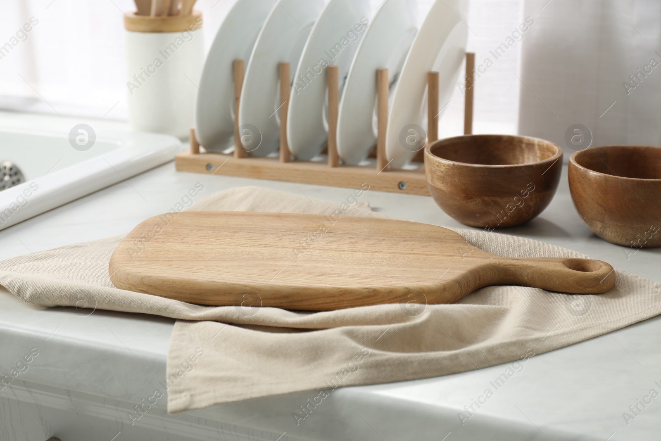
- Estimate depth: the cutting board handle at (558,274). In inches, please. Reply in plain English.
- Relative to the camera, the cutting board handle at (558,274) sits at a depth of 31.1 inches.
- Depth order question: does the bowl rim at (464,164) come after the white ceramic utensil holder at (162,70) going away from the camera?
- no
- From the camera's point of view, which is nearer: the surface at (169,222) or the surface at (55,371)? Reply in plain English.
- Between the surface at (169,222) and the surface at (55,371), the one closer to the camera is the surface at (55,371).
